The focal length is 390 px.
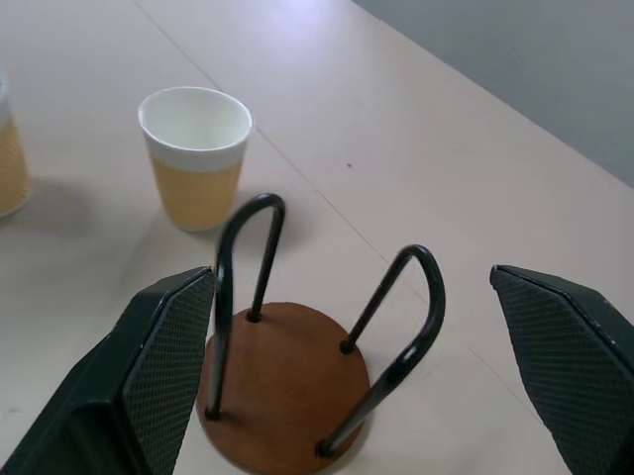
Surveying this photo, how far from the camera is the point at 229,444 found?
21.0cm

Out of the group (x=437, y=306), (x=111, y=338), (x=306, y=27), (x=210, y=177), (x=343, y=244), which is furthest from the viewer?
(x=306, y=27)

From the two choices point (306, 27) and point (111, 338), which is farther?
point (306, 27)

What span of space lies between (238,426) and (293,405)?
3.4 centimetres

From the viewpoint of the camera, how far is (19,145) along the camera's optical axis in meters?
0.260

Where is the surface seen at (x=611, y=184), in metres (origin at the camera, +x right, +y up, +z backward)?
(0.400, 0.075, -0.529)

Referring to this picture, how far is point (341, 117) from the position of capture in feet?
1.562

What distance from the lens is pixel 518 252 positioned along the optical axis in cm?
37.8

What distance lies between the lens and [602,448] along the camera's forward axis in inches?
2.56

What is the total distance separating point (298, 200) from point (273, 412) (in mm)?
191

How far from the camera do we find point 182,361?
0.080m

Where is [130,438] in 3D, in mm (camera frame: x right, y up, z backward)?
(-28, -31, -60)

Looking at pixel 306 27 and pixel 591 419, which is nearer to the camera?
pixel 591 419

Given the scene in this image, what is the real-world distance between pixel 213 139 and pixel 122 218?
0.305 feet

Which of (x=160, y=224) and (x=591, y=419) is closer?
(x=591, y=419)

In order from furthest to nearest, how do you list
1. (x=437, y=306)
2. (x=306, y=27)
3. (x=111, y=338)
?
1. (x=306, y=27)
2. (x=437, y=306)
3. (x=111, y=338)

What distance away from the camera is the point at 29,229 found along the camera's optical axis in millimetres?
275

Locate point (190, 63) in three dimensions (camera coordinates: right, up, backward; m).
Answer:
(-0.154, 0.218, -0.483)

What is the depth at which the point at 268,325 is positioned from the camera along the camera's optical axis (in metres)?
0.262

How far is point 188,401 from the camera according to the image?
83 mm

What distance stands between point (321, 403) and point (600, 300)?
0.191 metres

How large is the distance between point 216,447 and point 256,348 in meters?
0.060
